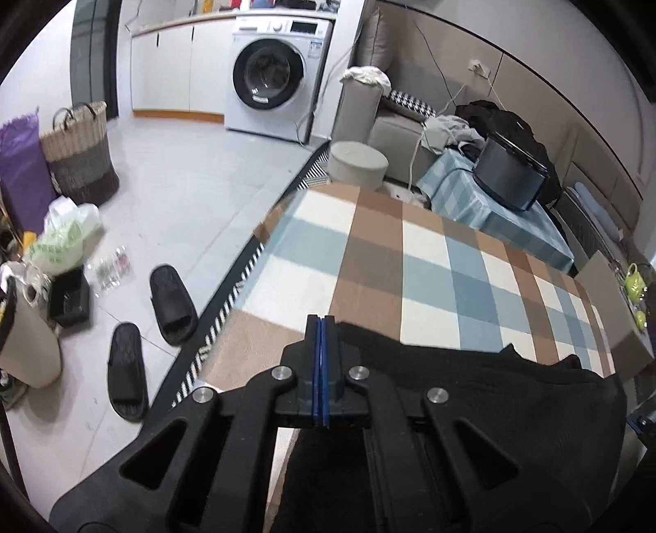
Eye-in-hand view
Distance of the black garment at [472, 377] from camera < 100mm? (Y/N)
N

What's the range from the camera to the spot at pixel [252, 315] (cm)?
20.3cm

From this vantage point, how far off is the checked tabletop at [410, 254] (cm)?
29.6cm

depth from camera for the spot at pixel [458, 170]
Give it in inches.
36.4in

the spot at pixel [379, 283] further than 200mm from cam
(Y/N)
Y

